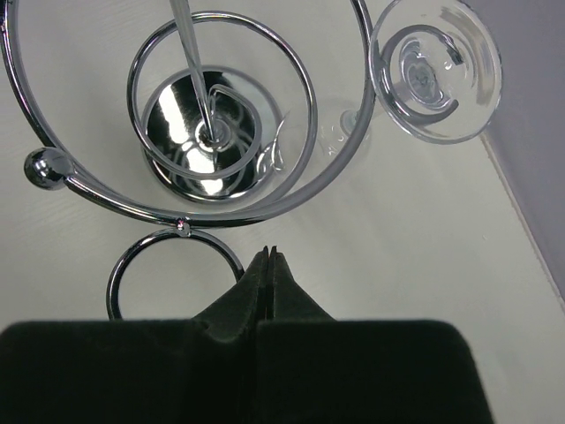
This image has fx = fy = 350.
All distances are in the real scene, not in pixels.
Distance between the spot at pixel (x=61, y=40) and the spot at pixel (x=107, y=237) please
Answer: 0.201 m
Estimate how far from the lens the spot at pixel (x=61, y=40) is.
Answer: 0.341 m
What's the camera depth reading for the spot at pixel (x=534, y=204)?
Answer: 0.419 m
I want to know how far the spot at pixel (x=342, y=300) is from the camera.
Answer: 0.388 m
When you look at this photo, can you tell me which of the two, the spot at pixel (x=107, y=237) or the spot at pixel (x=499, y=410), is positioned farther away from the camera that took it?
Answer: The spot at pixel (x=499, y=410)
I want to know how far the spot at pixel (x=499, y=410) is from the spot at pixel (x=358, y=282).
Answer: 0.245 m
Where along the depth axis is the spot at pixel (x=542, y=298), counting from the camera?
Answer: 0.434 m
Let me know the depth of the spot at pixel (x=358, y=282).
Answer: 0.392 m
